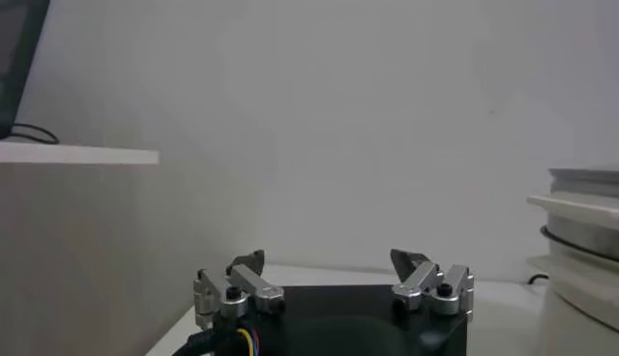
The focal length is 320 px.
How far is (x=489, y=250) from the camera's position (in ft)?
2.031

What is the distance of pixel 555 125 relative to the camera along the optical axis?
1.926ft

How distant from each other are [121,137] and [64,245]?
0.269 metres

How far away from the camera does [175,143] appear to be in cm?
64.1

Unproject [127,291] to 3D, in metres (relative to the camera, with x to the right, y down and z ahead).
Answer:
(-0.402, 0.239, 0.682)

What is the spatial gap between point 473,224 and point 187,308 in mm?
614

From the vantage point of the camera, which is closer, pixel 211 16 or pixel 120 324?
pixel 211 16

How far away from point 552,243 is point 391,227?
12.55 inches

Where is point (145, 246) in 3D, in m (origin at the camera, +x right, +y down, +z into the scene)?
(-0.354, 0.138, 0.668)

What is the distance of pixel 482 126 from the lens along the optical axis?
598 millimetres

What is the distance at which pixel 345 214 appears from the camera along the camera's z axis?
633mm

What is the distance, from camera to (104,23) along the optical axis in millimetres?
629

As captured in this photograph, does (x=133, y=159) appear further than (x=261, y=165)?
No

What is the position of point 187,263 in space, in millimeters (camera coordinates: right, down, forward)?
(-264, 174, 667)

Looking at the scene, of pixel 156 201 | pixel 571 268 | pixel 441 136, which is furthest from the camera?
pixel 156 201

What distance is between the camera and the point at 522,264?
613 millimetres

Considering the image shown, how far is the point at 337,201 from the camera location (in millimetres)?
632

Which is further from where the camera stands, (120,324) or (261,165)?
(120,324)

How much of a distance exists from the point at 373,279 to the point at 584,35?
58.5 cm

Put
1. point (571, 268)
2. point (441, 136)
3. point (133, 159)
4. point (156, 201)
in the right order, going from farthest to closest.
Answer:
point (156, 201)
point (441, 136)
point (133, 159)
point (571, 268)

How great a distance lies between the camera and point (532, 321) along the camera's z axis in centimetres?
46.3

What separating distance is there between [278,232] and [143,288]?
321mm

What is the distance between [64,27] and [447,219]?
2.809ft
